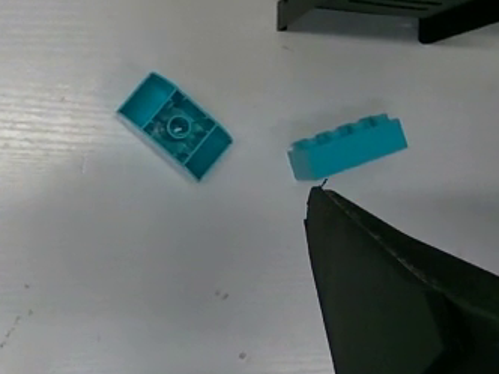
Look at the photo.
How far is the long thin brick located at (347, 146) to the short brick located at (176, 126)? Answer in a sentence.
The short brick located at (176, 126) lies at a distance from the long thin brick located at (347, 146) of about 0.105 metres.
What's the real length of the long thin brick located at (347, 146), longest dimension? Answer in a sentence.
The actual length of the long thin brick located at (347, 146) is close to 0.069 metres.
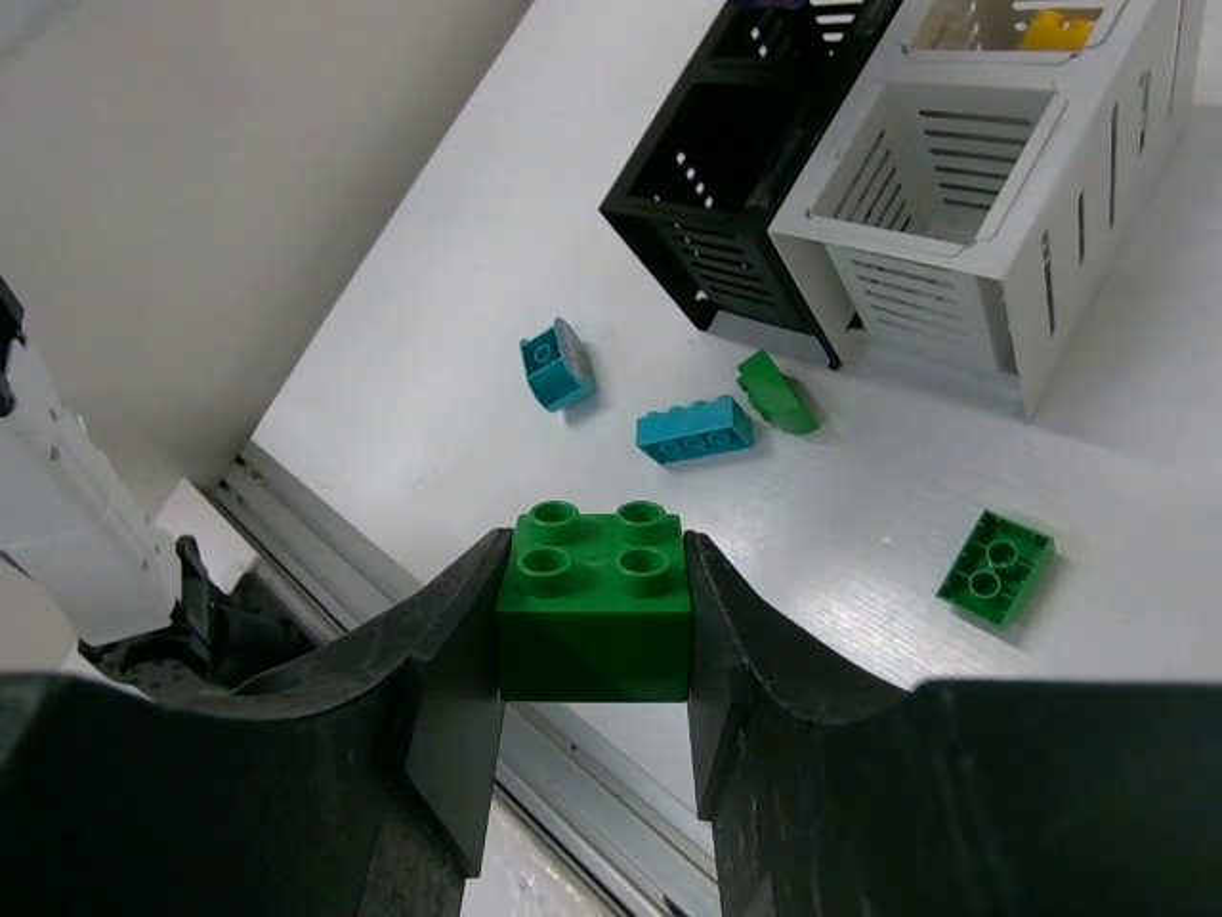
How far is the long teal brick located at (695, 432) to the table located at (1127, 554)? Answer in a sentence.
The table lies at a distance from the long teal brick located at (695, 432) of about 0.220 metres.
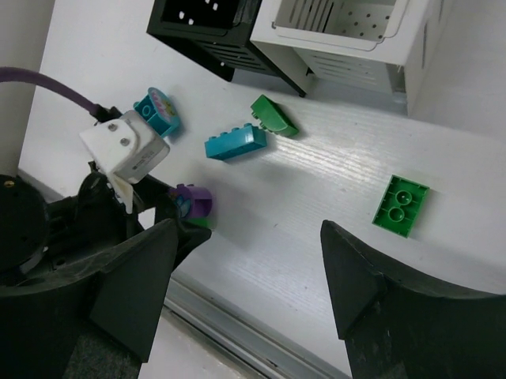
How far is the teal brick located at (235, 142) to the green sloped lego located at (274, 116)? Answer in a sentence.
The green sloped lego located at (274, 116) lies at a distance from the teal brick of about 0.053 metres.
